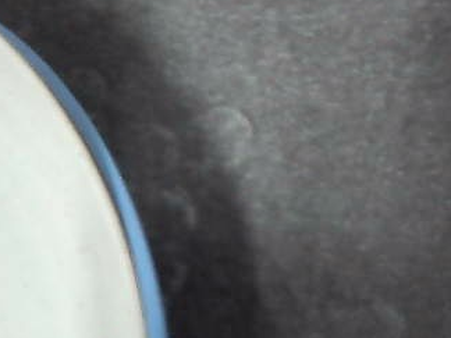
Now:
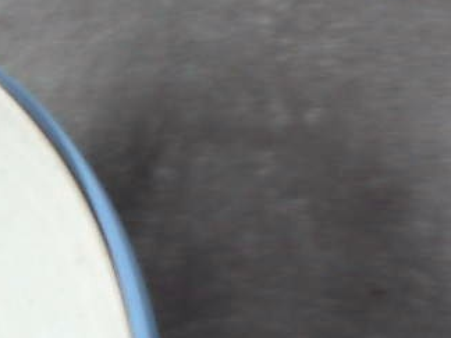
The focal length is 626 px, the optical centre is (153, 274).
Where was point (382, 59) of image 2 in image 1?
out of view
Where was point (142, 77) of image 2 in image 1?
out of view
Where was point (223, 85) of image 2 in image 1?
out of view
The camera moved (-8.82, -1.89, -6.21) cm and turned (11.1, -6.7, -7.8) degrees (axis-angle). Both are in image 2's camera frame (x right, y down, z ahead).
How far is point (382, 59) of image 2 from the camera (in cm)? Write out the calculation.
Same point in image 1: out of view, so can't triangulate
Depth by eye ≈ 25.7 cm
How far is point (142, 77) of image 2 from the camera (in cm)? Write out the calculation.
Same point in image 1: out of view, so can't triangulate
Depth by eye ≈ 31.0 cm
